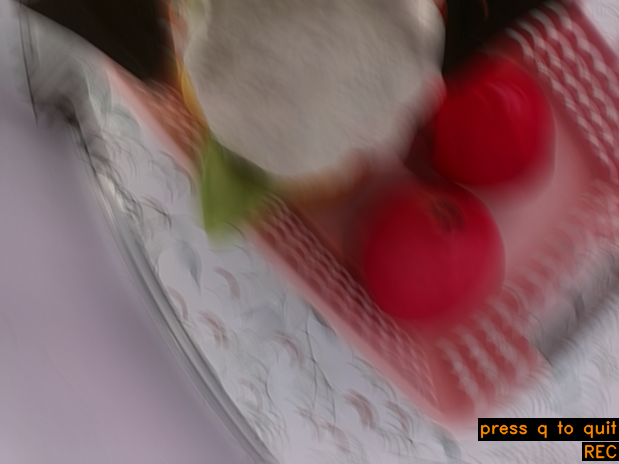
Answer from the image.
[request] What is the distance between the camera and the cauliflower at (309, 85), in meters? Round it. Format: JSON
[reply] {"answer_m": 0.09}
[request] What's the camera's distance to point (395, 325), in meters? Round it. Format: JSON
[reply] {"answer_m": 0.20}
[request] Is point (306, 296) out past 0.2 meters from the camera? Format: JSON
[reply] {"answer": false}
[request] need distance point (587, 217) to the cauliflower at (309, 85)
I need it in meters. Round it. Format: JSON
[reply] {"answer_m": 0.21}
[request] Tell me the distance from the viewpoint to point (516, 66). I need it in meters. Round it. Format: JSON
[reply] {"answer_m": 0.18}
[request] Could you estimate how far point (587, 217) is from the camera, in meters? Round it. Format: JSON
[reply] {"answer_m": 0.17}
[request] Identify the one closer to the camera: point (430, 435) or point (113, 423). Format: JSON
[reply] {"answer": "point (113, 423)"}
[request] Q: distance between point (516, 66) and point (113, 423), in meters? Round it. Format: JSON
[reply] {"answer_m": 0.40}
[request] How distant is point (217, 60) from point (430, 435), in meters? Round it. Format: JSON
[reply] {"answer_m": 0.30}
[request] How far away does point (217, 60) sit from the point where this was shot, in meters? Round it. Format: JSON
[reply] {"answer_m": 0.09}
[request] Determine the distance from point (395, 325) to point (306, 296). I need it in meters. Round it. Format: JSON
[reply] {"answer_m": 0.08}
